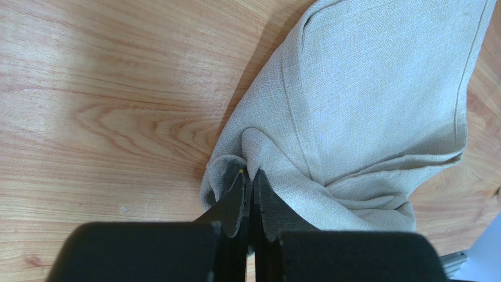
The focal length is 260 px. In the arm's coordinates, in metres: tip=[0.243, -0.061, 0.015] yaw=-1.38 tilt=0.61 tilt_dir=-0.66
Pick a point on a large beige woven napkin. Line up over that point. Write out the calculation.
Large beige woven napkin: pixel (346, 122)
Going straight down, the gripper lands at: (244, 166)
Gap right in the picture ~ 0.080 m
Gap up in the picture ~ 0.016 m
Picture right, in the arm's axes = (cos(yaw), sin(yaw)) = (cos(-1.38), sin(-1.38)) = (0.190, -0.982)
Picture up, in the arm's axes = (-sin(yaw), cos(yaw)) = (0.982, 0.190)
Move = gap right * picture right + gap up * picture up = 0.080 * (0.190, -0.982) + 0.016 * (0.982, 0.190) = (0.031, -0.076) m
New position = tip + move = (0.243, -0.061) + (0.031, -0.076) = (0.274, -0.137) m
Length of the move = sqrt(0.031**2 + (-0.076)**2) = 0.082 m
Lined up to begin with (within 0.02 m)? 0.082 >= 0.02, so no
